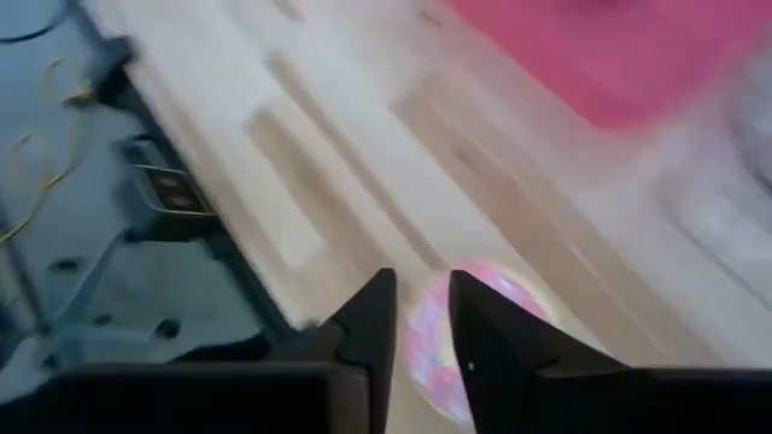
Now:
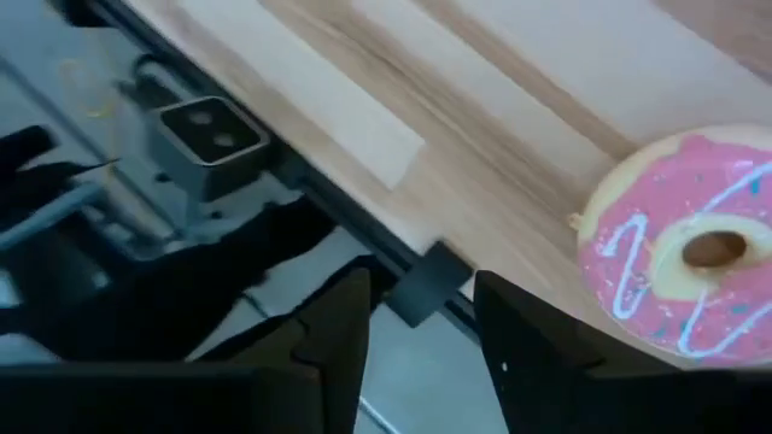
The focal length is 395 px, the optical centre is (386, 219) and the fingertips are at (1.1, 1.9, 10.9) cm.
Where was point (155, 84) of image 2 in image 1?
[140, 153]
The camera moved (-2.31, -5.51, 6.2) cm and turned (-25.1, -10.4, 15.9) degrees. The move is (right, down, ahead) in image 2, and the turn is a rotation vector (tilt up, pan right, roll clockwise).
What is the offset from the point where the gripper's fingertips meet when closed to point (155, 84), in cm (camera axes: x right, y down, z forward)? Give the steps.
In image 1: (140, 153)
Lens distortion: small
With the camera's turn undone = (140, 153) rotated by (25.1, 10.4, -15.9) degrees = (171, 37)
Shift in y = 37 - 84 = -47 px
Pixels from centre = 37 - 219 = -182 px
Depth = (focal length * move down - pixels from centre * move ahead) / shift = (395 * (-5.51) - (-182) * 6.2) / (-47) = (-2176.45 - (-1128.4)) / (-47) = -1048.05 / (-47) = 22.3 cm
Right of the camera ≈ -13.3 cm
Down from the camera ≈ -7.7 cm
Offset = (right, down, depth) - fingertips = (-13.3, -7.7, 22.3) - (1.1, 1.9, 10.9) = (-14.4, -9.6, 11.4) cm
If I closed now, would that point be between the fingertips? no
